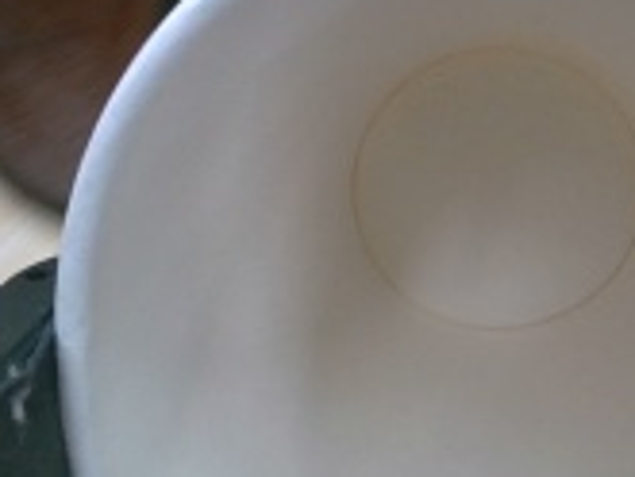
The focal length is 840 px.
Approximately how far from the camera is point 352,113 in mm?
123

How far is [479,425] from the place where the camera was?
12.4cm

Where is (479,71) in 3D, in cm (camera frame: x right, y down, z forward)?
(2.6, -2.7, 13.1)

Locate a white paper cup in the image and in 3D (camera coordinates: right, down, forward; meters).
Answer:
(498, 186), at (0.031, -0.009, 0.140)

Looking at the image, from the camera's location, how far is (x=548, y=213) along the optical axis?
0.141m

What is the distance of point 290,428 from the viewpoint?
10.8 centimetres

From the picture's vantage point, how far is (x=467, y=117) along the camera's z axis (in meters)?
0.135

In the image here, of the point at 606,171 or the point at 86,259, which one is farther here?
the point at 606,171

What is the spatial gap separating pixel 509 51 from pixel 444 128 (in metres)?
0.017

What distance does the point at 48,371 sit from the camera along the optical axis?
7.8cm

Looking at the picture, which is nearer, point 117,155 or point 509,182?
point 117,155

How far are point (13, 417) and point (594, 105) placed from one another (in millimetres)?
97

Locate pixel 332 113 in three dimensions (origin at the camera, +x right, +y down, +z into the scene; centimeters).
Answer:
(0.2, -1.7, 11.4)

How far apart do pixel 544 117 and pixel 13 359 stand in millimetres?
91

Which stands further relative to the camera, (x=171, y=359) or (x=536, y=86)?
(x=536, y=86)

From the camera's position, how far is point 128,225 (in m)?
0.080

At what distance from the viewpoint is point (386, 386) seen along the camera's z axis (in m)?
0.129

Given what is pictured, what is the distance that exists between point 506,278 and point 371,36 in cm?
6.5
